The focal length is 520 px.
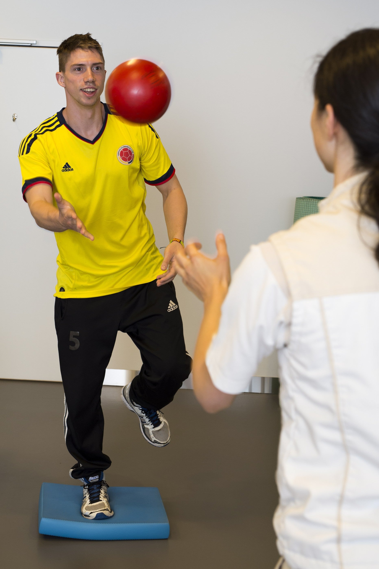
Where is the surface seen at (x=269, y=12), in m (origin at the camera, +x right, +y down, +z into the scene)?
(0.54, -1.83, 3.47)

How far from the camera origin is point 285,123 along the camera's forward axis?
359 cm

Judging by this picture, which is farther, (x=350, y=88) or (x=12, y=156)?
(x=12, y=156)

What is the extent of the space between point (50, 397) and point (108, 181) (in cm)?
193

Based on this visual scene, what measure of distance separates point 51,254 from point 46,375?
90 cm

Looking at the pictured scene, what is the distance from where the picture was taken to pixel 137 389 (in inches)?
90.8

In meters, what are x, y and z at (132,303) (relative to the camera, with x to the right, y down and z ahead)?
(-0.24, 0.08, 2.22)

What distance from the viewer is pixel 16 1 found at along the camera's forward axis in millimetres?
3430

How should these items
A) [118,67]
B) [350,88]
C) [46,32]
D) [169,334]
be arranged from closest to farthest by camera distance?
1. [350,88]
2. [118,67]
3. [169,334]
4. [46,32]

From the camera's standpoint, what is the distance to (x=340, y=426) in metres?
0.73

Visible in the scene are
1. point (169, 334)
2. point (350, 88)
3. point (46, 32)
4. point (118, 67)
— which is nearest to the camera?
point (350, 88)

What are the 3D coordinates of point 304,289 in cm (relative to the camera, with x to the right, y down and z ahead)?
(16, 1, 71)

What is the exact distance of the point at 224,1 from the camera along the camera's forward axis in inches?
136

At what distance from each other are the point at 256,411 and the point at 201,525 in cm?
129

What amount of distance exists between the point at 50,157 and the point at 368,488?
5.82 ft

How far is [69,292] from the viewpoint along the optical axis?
2199 mm

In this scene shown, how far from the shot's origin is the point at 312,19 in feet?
11.4

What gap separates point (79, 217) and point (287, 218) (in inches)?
76.7

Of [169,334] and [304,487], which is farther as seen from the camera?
[169,334]

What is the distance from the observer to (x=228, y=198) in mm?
3686

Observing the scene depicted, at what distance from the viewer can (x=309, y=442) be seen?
756 millimetres

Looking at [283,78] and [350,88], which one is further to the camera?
[283,78]

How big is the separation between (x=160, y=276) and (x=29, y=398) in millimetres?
1911
